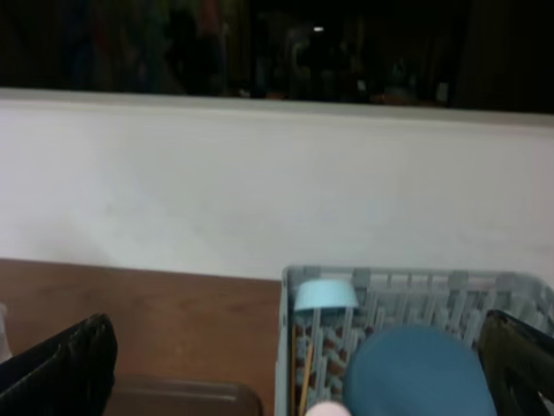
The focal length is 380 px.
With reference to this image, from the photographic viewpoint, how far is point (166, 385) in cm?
57.2

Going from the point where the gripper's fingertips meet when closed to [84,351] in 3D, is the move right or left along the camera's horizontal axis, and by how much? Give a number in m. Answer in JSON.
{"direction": "left", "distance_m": 0.045}

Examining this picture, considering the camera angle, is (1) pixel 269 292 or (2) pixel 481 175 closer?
(2) pixel 481 175

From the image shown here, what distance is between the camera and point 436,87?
2.191ft

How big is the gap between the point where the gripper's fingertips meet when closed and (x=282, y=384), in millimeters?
414

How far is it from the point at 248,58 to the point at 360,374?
55.5 centimetres

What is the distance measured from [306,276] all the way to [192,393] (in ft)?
0.87

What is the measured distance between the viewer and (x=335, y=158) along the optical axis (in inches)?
27.57

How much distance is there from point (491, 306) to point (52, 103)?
91.2 centimetres

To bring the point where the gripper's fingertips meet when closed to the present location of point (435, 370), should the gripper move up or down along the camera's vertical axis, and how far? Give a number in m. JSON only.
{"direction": "down", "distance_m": 0.171}

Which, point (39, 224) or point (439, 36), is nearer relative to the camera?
point (439, 36)

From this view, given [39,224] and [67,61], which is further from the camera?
[39,224]

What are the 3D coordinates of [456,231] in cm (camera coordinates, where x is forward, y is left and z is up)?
(73.5, -35.9, -4.7)

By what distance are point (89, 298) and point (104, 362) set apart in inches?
30.03

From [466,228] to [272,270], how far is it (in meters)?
0.41

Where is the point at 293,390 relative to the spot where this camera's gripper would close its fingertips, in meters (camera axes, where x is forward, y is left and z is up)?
(0.453, -0.022, -0.232)

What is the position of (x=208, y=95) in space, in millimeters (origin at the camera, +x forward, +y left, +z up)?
(721, 131, 216)

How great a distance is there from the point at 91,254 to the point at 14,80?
38.6 centimetres

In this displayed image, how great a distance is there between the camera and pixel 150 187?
769 millimetres

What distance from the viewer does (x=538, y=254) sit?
737mm

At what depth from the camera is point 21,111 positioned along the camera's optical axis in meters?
0.73

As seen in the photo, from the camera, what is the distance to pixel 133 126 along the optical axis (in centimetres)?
72.0

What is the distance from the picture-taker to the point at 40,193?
803mm

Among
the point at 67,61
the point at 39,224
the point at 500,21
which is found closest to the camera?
the point at 500,21

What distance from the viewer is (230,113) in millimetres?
690

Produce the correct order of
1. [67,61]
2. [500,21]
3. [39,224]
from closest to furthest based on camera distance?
[500,21] < [67,61] < [39,224]

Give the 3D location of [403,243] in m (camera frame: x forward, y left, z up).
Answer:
(0.758, -0.259, -0.072)
